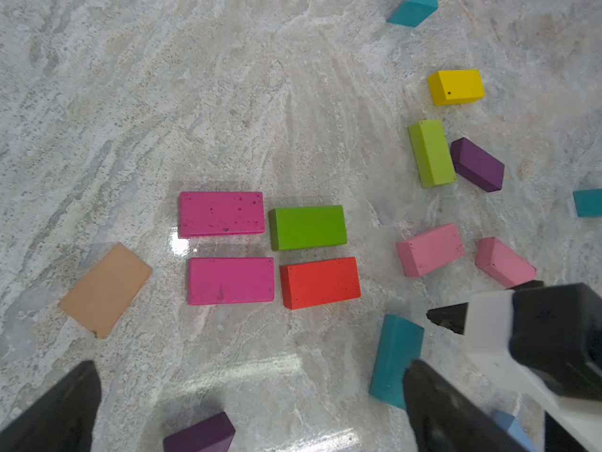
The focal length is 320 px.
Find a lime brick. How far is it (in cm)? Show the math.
Position in the image: (431, 153)
Opposite edges: (423, 120), (440, 185)
Span in the image = sqrt((440 - 423)**2 + (185 - 120)**2) = 67 px
Real span ~ 6.0 cm
Depth = focal length * real span / span in the image = 320 * 6.0 / 67 = 28.7 cm
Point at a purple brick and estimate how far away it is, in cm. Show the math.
Position in the image: (478, 164)
Opposite edges: (449, 147), (502, 183)
Span in the image = sqrt((502 - 449)**2 + (183 - 147)**2) = 64 px
Real span ~ 6.6 cm
Depth = focal length * real span / span in the image = 320 * 6.6 / 64 = 33.0 cm
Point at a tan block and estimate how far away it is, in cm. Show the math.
Position in the image: (105, 289)
Opposite edges: (80, 323), (132, 252)
Span in the image = sqrt((132 - 80)**2 + (323 - 252)**2) = 88 px
Real span ~ 5.3 cm
Depth = focal length * real span / span in the image = 320 * 5.3 / 88 = 19.3 cm
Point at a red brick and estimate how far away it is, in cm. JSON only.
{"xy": [319, 283], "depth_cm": 24.0}
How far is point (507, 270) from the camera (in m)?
0.307
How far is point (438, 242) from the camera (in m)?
0.285
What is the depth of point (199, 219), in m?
0.219
